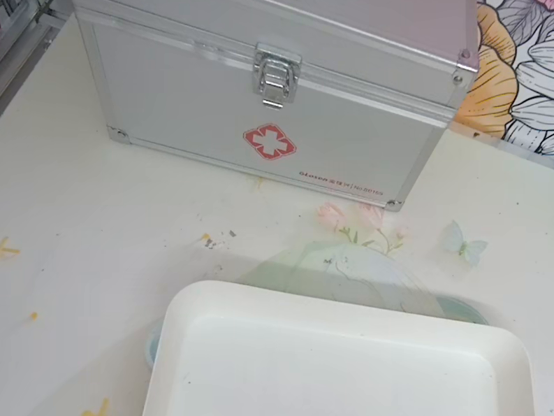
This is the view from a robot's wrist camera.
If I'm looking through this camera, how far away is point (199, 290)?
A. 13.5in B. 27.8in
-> A
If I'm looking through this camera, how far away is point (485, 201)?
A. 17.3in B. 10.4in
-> A
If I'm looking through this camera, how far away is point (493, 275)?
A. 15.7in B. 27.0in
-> A
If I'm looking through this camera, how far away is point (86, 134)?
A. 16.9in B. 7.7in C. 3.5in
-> A
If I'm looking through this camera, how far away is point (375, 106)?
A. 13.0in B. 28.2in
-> A
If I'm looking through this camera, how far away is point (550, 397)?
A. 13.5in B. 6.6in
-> A
